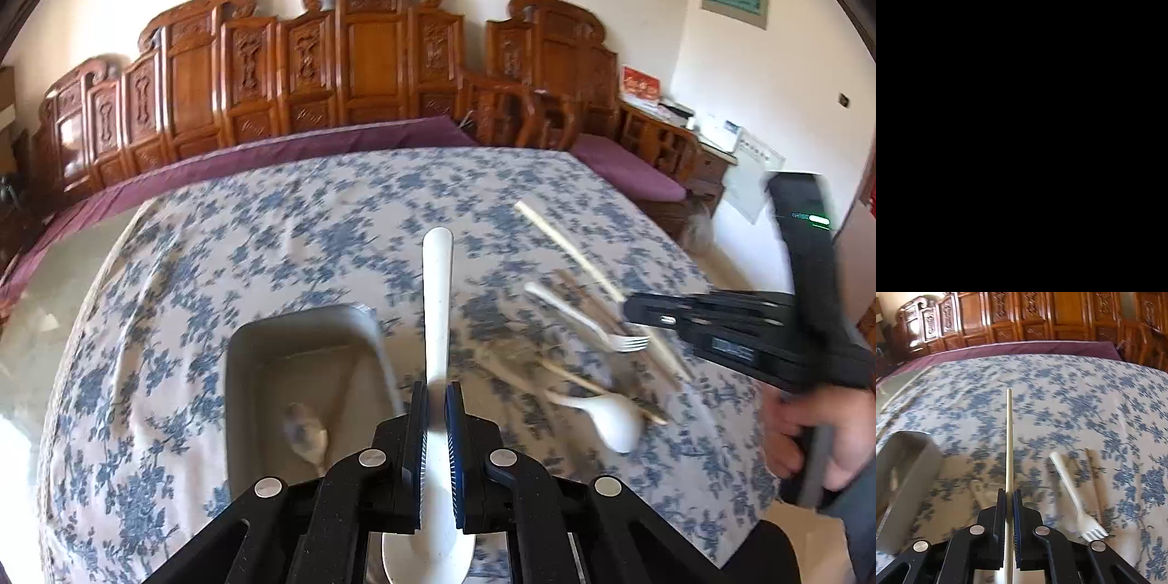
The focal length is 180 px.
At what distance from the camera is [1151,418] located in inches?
12.09

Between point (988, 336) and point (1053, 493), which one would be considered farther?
point (988, 336)

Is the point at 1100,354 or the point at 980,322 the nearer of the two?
the point at 1100,354

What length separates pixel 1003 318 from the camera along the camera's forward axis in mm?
1090

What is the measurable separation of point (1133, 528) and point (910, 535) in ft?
1.024

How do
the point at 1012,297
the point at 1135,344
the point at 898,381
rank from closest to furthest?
the point at 1135,344 < the point at 898,381 < the point at 1012,297

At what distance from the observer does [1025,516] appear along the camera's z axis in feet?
0.298

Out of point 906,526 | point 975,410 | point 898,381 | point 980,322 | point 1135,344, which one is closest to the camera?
point 906,526

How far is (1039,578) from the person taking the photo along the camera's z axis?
14.3 cm

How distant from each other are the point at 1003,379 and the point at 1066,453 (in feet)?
0.997

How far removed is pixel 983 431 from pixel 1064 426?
5.90 inches

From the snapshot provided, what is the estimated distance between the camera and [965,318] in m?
1.155

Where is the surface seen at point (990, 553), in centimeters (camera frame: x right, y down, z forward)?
(-1.3, 4.9, 6.4)

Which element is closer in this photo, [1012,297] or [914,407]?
[914,407]

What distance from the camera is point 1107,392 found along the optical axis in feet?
1.256

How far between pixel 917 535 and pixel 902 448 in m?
0.189

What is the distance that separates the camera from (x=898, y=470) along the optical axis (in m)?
0.290

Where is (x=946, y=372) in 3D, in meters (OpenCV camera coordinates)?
(-0.275, -0.249, 0.600)

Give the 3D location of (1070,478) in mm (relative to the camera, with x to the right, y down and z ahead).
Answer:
(68, 55, 237)

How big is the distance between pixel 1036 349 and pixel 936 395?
2.266 feet

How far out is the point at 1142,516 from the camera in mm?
183

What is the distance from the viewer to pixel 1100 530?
181mm

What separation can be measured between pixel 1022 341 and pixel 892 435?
113.9 centimetres
